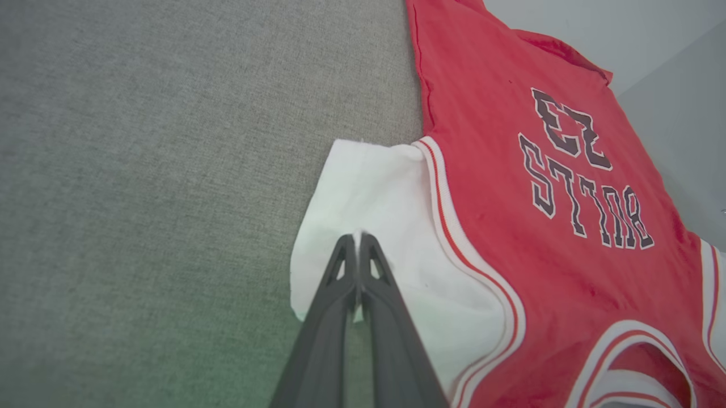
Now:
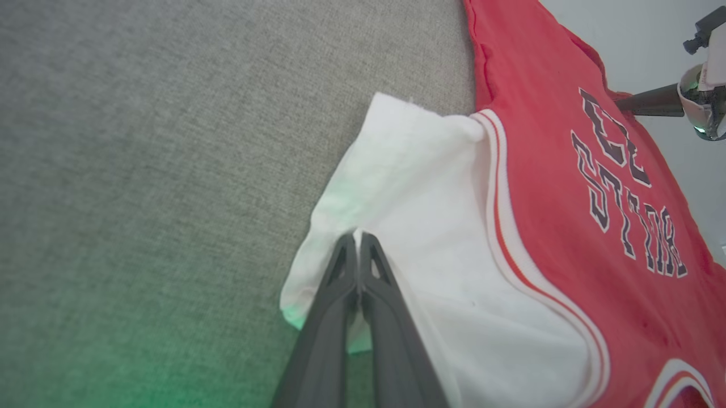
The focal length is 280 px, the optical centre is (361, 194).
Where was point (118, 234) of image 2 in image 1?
[174, 259]
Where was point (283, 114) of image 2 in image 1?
[270, 165]
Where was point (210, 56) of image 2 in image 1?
[217, 134]
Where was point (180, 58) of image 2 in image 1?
[198, 139]
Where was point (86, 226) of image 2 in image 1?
[154, 257]
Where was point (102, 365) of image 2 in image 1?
[172, 342]
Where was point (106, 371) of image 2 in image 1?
[175, 345]
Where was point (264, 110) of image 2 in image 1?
[257, 165]
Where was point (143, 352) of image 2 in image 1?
[196, 332]
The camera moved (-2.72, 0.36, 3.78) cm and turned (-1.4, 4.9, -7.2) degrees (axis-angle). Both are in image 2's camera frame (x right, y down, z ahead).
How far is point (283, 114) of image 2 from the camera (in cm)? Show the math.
Same point in image 1: (270, 165)
Lens distortion: small
Without the rotation = (270, 165) rotated by (1.4, -4.9, 7.2) degrees = (247, 144)
Disparity in x = 247 - 283 = -36 px
Pixels from centre = 247 - 361 = -114 px
Depth = (focal length × move right - pixels from centre × move ahead) / disparity = (280 × (-2.72) - (-114) × 3.78) / (-36) = (-761.6 - (-430.92)) / (-36) = -330.68 / (-36) = 9.2 cm
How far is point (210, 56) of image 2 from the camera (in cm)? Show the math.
Same point in image 1: (217, 134)
Lens distortion: small
Without the rotation = (217, 134) rotated by (1.4, -4.9, 7.2) degrees = (194, 104)
Disparity in y = 104 - 56 = 48 px
Pixels from centre = 104 - 194 = -90 px
Depth = (focal length × move down - pixels from centre × move ahead) / disparity = (280 × 0.36 - (-90) × 3.78) / 48 = (100.8 - (-340.2)) / 48 = 441 / 48 = 9.2 cm
